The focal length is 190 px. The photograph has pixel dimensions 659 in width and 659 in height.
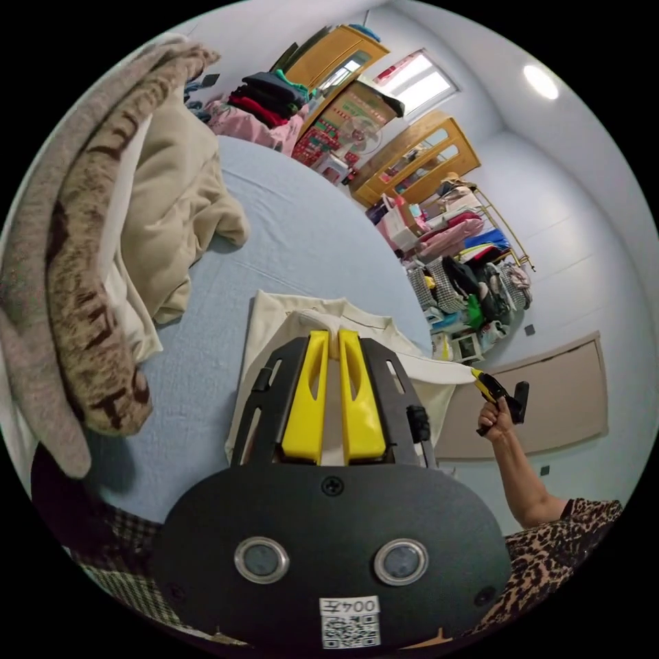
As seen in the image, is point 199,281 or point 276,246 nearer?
point 199,281

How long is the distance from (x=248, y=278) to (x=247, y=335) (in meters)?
0.115

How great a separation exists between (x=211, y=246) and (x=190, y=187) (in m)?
0.134

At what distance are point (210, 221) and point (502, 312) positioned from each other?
2.297 meters

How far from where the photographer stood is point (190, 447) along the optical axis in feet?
0.671

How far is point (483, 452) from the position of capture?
1.572m

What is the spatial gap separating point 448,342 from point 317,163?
263.9cm

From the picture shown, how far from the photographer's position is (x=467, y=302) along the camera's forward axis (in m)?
1.625

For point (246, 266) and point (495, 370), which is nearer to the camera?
point (246, 266)

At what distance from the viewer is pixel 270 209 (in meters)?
0.434

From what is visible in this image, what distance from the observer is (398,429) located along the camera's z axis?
6.6cm

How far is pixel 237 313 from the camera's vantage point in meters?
0.315

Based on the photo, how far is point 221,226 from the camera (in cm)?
28.9

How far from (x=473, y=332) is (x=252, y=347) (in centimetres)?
221.7

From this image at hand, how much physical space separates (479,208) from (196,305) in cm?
305.8

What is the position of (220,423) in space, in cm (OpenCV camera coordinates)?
(-16.5, 13.1, 24.5)

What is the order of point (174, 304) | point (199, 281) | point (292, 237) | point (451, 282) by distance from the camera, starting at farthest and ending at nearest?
point (451, 282) → point (292, 237) → point (199, 281) → point (174, 304)

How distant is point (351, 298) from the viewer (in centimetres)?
51.7

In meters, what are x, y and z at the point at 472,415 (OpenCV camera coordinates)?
(1.713, 0.965, 1.845)

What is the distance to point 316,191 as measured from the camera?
60.4 cm

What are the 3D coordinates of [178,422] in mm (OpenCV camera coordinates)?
(-216, 123, 206)

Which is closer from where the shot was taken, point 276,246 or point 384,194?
point 276,246

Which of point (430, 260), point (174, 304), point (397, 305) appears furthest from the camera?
point (430, 260)
